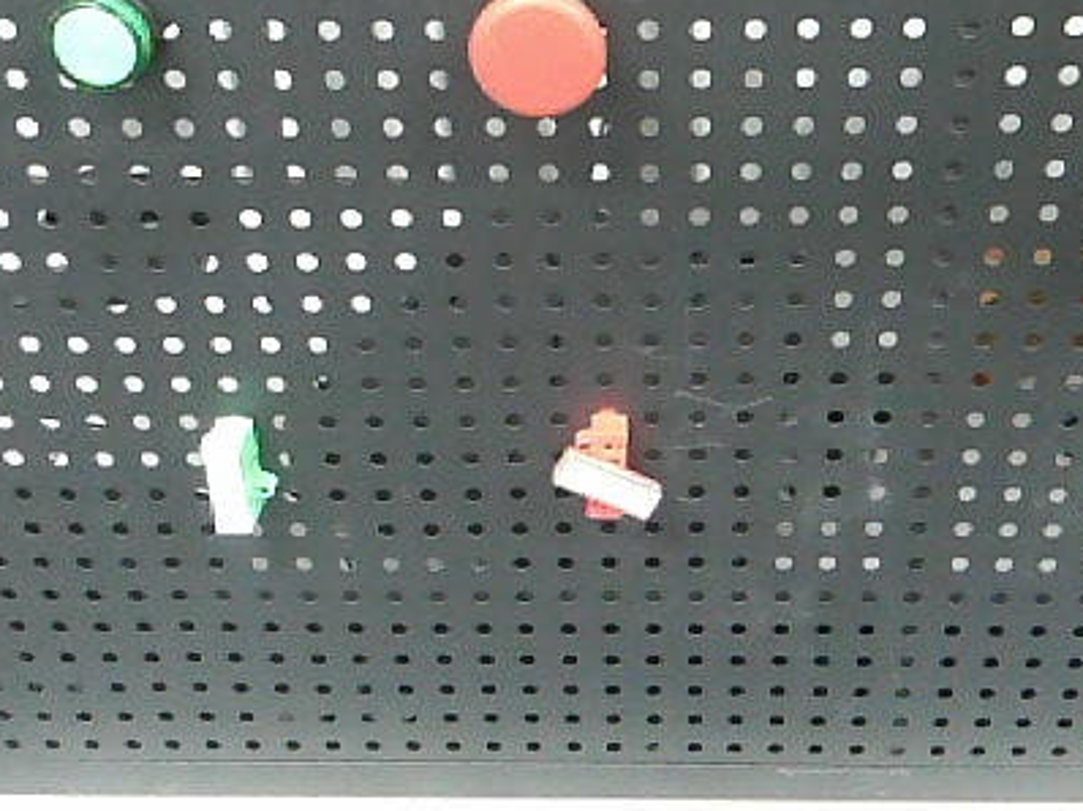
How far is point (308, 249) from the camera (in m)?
0.428
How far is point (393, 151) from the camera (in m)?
0.413
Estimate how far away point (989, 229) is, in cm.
42.7
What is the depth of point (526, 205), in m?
0.424
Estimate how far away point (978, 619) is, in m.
0.499
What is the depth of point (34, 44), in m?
0.402
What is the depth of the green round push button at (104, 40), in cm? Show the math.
Actual size ≈ 3.1 cm
Edges: (57, 17), (152, 64)
Size in the image = sqrt((152 - 57)^2 + (64 - 17)^2) = 106 px
Focal length ≈ 1340 px
Depth = focal length * actual size / size in the image = 1340 * 3.1 / 106 = 39.2 cm
